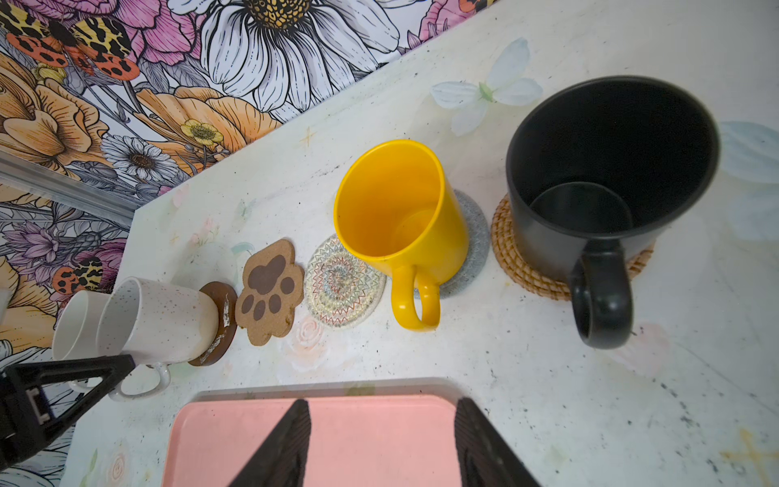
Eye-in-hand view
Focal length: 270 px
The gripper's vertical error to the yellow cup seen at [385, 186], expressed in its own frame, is 1.4 inches up.
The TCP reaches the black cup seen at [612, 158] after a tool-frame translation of 5.9 inches right, 2.5 inches up and 4.6 inches forward.
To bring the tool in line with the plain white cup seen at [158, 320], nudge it left.
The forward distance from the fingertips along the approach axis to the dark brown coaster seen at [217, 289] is 10.6 inches.
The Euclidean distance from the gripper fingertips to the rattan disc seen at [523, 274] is 6.9 inches.
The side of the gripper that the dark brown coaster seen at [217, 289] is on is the left.
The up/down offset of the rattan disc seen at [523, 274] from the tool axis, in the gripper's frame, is 0.9 inches down.
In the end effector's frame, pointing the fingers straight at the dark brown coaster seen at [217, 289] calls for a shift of 9.1 inches left and 5.0 inches down.
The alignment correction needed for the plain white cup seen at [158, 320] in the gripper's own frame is 9.4 inches left and 4.0 inches down.
